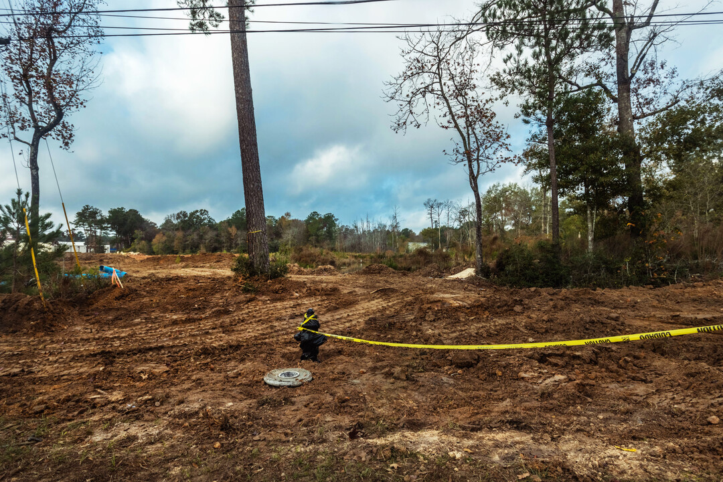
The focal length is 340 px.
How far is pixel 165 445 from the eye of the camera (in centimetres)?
271

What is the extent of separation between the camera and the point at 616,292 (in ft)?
31.8

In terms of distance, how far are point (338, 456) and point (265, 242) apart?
8.43 metres

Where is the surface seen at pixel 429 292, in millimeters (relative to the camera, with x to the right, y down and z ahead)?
(2091, 1576, 10312)

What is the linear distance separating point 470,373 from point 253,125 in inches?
377

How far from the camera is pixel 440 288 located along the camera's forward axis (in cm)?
1134

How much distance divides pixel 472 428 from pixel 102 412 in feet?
11.6

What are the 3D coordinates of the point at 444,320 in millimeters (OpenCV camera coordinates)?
(1713, 1644, 6887)

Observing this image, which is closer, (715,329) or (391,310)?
(715,329)

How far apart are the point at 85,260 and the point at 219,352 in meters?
26.6

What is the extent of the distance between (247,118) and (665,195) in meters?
16.9

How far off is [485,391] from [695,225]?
1598 centimetres

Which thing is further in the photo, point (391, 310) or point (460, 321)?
point (391, 310)

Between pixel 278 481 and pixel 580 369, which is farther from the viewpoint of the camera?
pixel 580 369

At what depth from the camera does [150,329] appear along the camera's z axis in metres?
6.46

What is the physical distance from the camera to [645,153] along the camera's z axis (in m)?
14.3

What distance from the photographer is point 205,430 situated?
2.91m

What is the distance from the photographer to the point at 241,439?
2.78m

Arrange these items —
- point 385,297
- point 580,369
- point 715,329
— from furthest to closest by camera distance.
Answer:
1. point 385,297
2. point 580,369
3. point 715,329

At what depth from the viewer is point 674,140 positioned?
14.0 metres

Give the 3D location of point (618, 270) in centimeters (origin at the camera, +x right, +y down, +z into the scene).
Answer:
(910, 105, 1184)

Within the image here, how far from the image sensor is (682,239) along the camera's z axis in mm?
12266

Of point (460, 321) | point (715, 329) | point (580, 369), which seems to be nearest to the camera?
point (715, 329)
